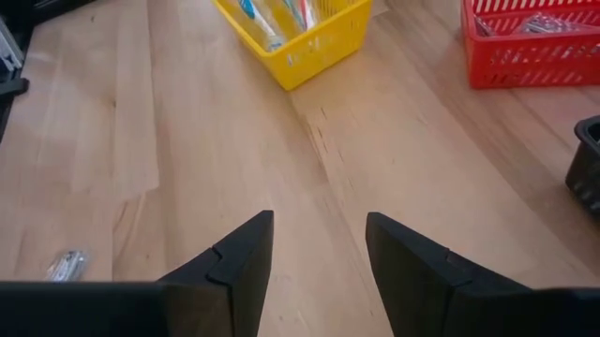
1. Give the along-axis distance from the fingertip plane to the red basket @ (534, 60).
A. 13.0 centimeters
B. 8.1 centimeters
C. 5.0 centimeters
A.
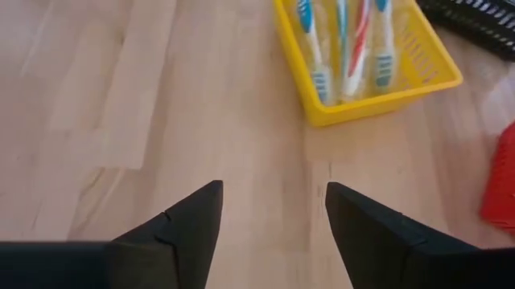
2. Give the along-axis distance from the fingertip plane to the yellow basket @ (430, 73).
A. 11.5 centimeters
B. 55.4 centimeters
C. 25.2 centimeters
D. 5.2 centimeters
A.
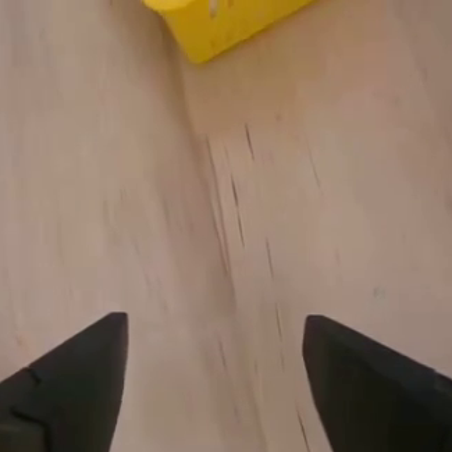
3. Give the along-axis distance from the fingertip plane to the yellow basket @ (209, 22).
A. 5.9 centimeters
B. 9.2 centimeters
B.
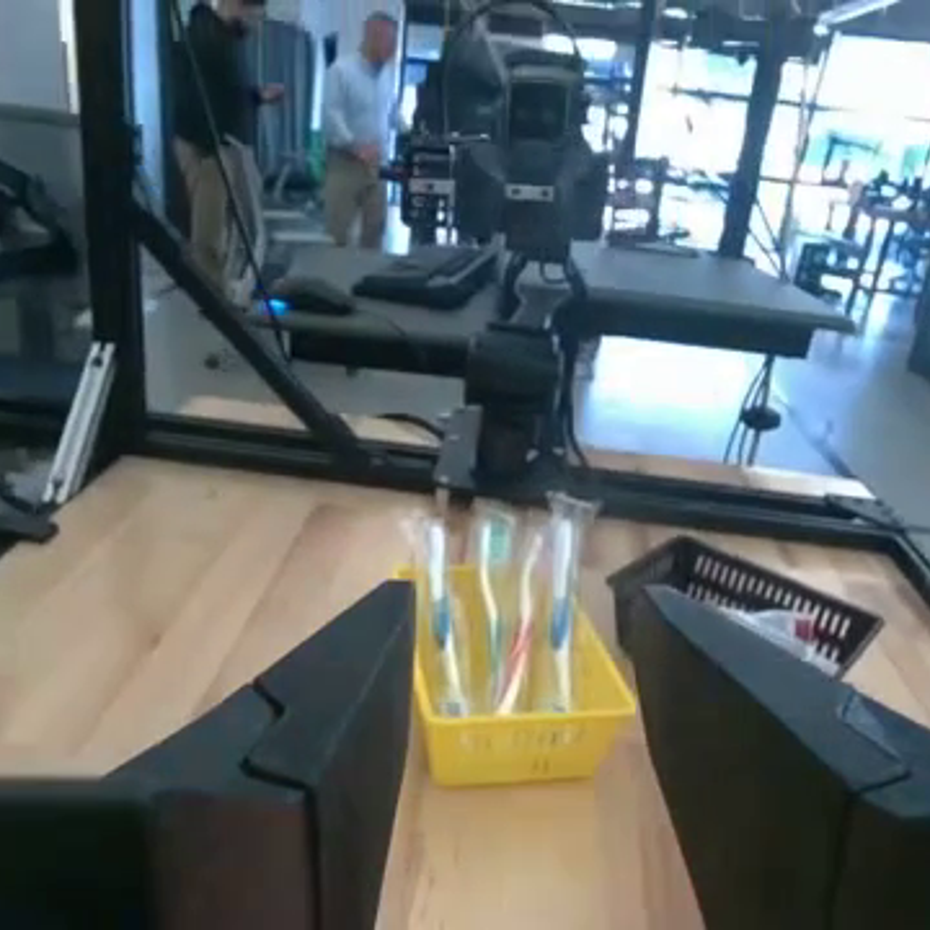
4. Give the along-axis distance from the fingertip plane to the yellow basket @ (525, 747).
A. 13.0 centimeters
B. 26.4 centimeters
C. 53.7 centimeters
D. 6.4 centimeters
B.
